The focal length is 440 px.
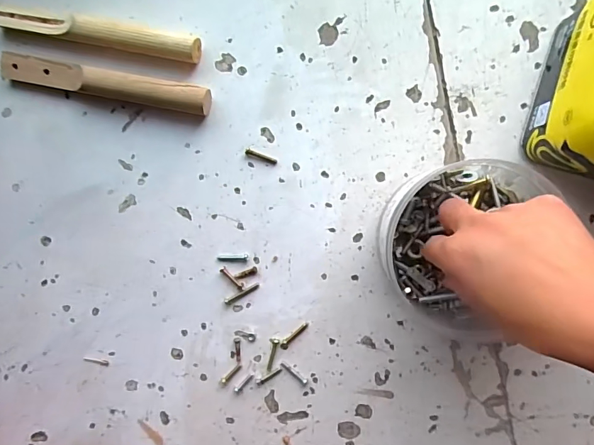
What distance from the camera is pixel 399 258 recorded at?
34.3 cm

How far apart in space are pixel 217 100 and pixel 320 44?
0.312ft

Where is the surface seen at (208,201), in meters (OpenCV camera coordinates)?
(-0.074, -0.018, 0.368)

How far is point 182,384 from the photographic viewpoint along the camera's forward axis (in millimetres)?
380

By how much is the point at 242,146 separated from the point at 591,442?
37.1 centimetres

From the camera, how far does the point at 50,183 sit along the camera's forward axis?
14.79 inches

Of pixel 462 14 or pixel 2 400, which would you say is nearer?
pixel 462 14

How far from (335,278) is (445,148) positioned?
13.7 centimetres

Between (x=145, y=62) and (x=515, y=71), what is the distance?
0.290 m

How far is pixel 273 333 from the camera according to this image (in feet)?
1.213

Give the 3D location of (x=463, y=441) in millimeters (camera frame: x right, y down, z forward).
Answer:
(137, 181, 360)

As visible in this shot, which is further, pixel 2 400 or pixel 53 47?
pixel 2 400

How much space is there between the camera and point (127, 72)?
1.138 feet

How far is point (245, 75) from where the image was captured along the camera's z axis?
0.357 meters

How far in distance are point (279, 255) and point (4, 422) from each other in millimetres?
296

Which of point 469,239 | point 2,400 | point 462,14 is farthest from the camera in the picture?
point 2,400

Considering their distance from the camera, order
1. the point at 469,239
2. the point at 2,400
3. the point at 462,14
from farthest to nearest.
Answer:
the point at 2,400
the point at 462,14
the point at 469,239

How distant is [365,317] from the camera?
0.362 meters

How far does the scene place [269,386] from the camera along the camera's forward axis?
1.226ft

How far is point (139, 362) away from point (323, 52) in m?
0.306

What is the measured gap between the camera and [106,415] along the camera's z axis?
389 millimetres

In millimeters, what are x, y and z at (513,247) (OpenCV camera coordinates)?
(118, 14, 238)

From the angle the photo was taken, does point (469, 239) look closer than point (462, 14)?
Yes
